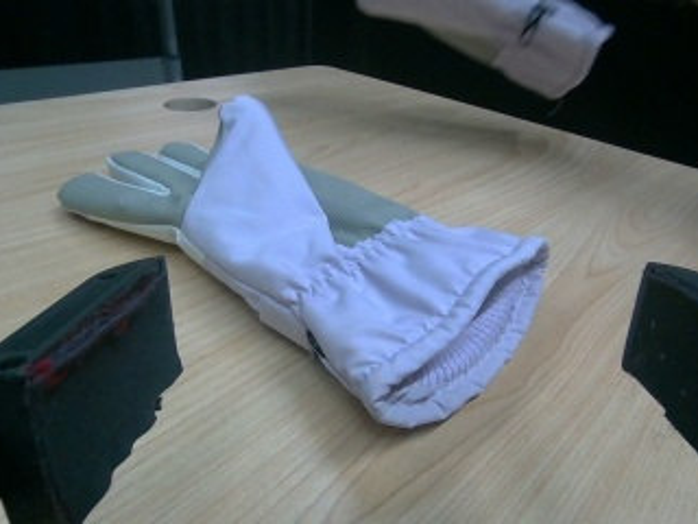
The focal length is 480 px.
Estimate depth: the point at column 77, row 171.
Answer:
approx. 0.316 meters
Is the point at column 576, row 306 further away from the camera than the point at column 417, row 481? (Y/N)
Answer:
Y
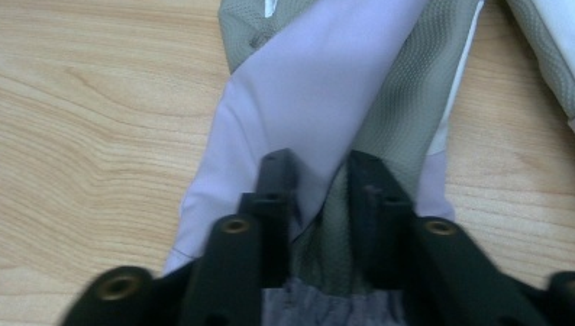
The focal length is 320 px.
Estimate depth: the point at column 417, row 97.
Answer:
approx. 0.099 meters
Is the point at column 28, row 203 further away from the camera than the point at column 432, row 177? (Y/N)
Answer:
Y
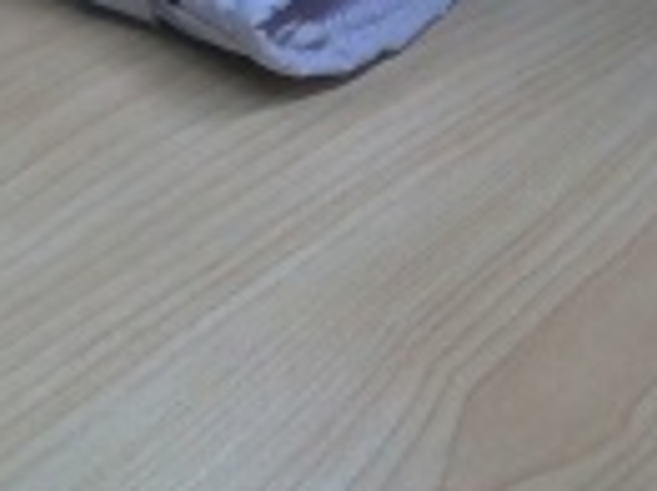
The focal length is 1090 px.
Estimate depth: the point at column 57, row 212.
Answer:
approx. 0.216 meters
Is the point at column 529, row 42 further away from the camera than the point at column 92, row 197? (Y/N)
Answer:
Y
